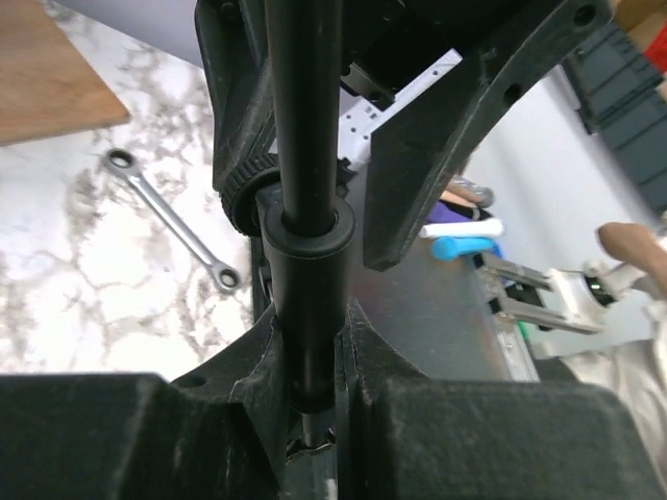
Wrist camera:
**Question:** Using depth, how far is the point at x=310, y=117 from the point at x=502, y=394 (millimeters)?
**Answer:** The point at x=310, y=117 and the point at x=502, y=394 sit about 45 mm from each other.

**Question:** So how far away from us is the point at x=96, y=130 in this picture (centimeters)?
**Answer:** From where the picture was taken, the point at x=96, y=130 is about 51.5 cm away.

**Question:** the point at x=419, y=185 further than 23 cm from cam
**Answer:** No

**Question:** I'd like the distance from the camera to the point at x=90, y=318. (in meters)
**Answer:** Measured from the camera, the point at x=90, y=318 is 0.400 m away.

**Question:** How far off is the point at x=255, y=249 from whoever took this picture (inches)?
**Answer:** The camera sees the point at x=255, y=249 at a depth of 22.3 in.

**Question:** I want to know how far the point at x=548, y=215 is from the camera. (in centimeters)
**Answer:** The point at x=548, y=215 sits 217.7 cm from the camera.

